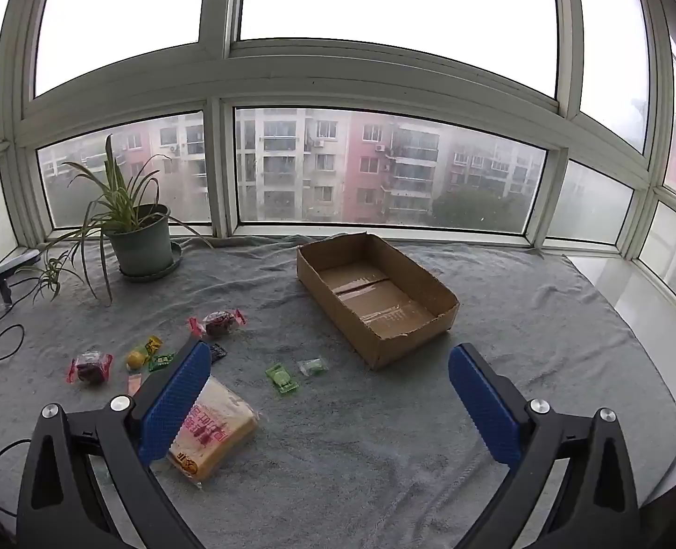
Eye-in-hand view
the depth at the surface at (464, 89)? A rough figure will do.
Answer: about 0.46 meters
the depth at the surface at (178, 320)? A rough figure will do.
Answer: about 0.41 meters
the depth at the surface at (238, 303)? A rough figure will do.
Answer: about 0.46 meters
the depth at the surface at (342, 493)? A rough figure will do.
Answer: about 0.23 meters
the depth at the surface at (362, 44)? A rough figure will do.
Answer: about 0.45 meters
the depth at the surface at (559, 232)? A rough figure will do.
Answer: about 0.77 meters
